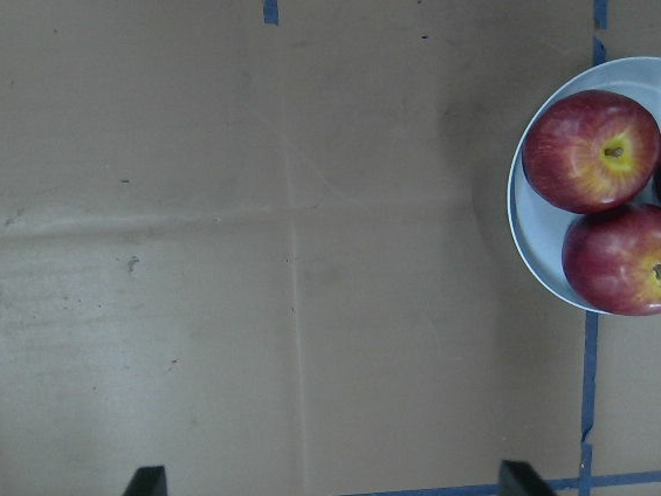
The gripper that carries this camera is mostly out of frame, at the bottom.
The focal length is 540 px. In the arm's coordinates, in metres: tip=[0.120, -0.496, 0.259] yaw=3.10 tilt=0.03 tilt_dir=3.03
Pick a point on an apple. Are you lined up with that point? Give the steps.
Apple: at (592, 149)
Where the gripper would land: (297, 321)
Offset right in the image: about 0.181 m
Offset up in the image: about 0.118 m
Image right, in the arm's axes = (cos(yaw), sin(yaw)) = (cos(3.10), sin(3.10)) = (-0.999, 0.042)
Image up, in the arm's axes = (-sin(yaw), cos(yaw)) = (-0.042, -0.999)
Move = offset right * image right + offset up * image up = 0.181 * (-0.999, 0.042) + 0.118 * (-0.042, -0.999) = (-0.186, -0.110) m
Target = tip + move = (0.120, -0.496) + (-0.186, -0.110) = (-0.066, -0.606) m
Length of the move = sqrt((-0.186)^2 + (-0.110)^2) = 0.216 m
Lined up (within 0.02 m)? 0.216 >= 0.02, so no
